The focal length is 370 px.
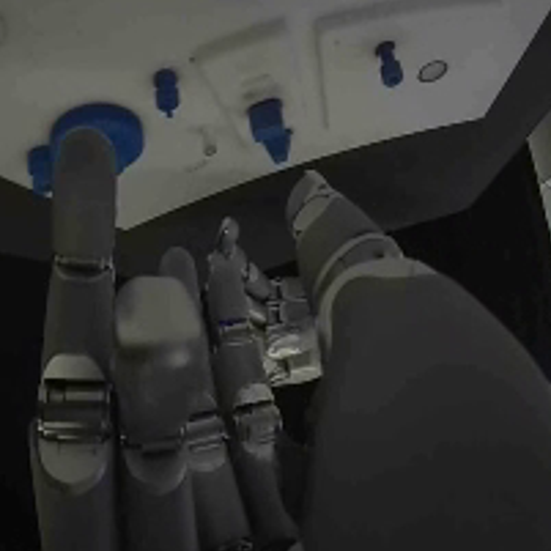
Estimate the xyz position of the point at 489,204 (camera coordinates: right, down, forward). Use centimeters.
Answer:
(80.1, -23.7, 124.6)

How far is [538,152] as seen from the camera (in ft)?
4.06

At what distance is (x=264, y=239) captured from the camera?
1.841 feet

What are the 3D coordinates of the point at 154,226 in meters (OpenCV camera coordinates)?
(-0.132, -0.045, 0.396)

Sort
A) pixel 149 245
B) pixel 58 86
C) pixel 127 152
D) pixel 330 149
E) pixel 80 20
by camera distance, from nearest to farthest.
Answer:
pixel 80 20, pixel 58 86, pixel 127 152, pixel 330 149, pixel 149 245

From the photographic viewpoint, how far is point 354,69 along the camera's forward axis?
0.736 ft

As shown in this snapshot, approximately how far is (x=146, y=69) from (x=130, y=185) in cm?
12.2

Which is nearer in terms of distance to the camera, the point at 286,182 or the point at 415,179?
the point at 286,182

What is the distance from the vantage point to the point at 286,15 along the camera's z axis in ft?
0.59

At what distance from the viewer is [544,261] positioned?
4.088 ft

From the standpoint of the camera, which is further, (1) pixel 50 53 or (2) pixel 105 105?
(2) pixel 105 105

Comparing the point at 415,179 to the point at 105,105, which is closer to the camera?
the point at 105,105

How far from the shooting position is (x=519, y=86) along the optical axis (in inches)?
10.78

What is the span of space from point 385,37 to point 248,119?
0.10 m

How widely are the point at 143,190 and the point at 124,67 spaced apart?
14.0 cm

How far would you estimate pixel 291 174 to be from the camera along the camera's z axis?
372 millimetres

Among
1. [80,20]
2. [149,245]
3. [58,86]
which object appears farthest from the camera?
[149,245]

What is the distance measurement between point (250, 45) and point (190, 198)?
0.617 ft

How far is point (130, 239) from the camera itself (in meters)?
0.41

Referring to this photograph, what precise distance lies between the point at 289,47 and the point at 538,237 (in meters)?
1.48

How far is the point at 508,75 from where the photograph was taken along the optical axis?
25.5 cm

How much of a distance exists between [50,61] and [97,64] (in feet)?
0.08

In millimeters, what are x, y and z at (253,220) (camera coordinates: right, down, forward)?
(-28, -56, 468)
